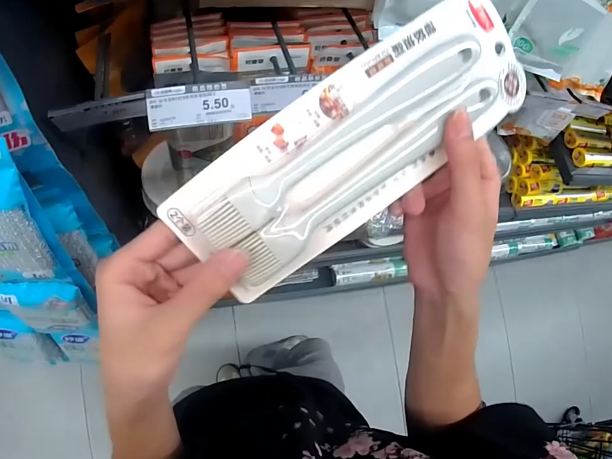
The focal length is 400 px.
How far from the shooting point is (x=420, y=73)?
212 mm

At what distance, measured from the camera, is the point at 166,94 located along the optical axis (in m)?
0.35

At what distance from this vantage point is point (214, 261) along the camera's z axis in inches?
8.18

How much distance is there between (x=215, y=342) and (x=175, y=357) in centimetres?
119.4

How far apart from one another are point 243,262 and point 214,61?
0.32 meters

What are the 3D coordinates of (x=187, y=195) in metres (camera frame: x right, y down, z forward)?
(-0.065, -0.020, 0.212)

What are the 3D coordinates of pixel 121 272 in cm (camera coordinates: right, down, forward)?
(-10.5, 2.4, 20.9)

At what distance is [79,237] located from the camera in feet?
1.04

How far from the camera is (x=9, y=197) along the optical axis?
18.1 centimetres

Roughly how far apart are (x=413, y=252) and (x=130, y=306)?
0.19 meters

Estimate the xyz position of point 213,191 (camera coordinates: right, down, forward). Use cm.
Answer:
(-5.1, -2.1, 21.4)

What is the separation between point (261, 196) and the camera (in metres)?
0.21

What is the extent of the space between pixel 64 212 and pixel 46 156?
0.09 meters

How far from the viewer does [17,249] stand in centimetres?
21.9

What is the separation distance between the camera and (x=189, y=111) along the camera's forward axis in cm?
36.2

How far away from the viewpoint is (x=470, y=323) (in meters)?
0.29
